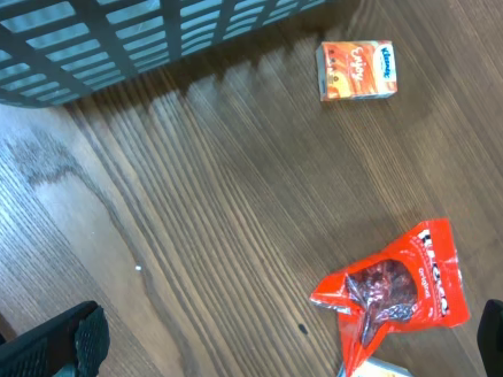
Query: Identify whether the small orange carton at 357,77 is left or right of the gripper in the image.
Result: right
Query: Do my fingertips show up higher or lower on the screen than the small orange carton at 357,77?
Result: lower
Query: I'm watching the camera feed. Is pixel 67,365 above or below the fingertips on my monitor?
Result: below
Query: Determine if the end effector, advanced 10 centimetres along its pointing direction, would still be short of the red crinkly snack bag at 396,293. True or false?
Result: true
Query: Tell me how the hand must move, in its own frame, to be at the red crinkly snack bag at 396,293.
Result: 9.7 centimetres to the right, 16.7 centimetres down, 19.8 centimetres forward
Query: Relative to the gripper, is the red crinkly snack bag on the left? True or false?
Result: false
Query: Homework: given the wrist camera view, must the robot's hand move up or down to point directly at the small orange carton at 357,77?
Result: up
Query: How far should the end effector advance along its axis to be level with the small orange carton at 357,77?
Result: roughly 29.7 centimetres
